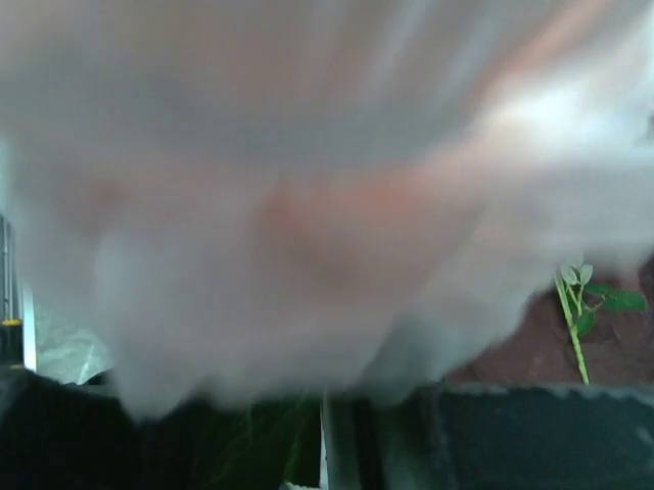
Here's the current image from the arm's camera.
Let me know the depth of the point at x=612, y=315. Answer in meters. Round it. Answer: ~0.54 m.
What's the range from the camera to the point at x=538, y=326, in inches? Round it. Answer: ~20 in.
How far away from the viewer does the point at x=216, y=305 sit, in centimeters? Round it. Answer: ~6 cm.
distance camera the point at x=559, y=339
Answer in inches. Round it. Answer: ~20 in.
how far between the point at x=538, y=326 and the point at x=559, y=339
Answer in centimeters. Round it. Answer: ~3 cm.
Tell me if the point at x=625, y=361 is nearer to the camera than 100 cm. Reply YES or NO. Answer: YES.
